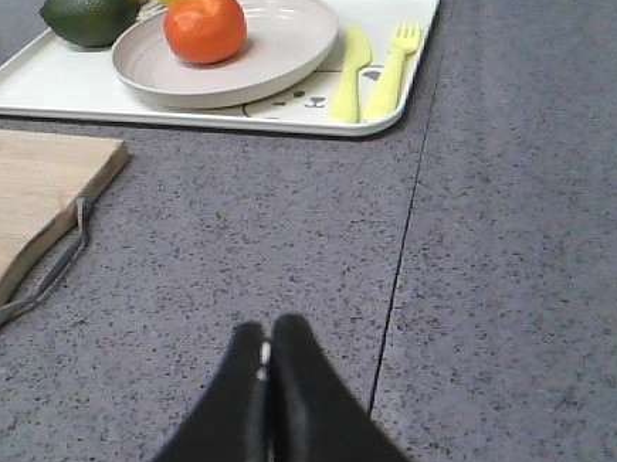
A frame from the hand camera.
For pixel column 548, row 271 versus pixel column 502, row 3, the deeper object is pixel column 502, row 3.
Pixel column 34, row 184 is more remote from the camera than pixel column 495, row 299 by 9.5 centimeters.
Measured from the camera, the farther of pixel column 504, row 194 and pixel column 216, row 3 is pixel column 216, row 3.
The straight-line distance between pixel column 504, row 194 and pixel column 216, row 3 is 28.8 centimeters.
The distance of pixel column 348, row 240 from pixel column 495, row 299 is about 9.1 centimeters.
From the viewpoint of this photo, pixel column 348, row 240 is 41.7 centimeters away.
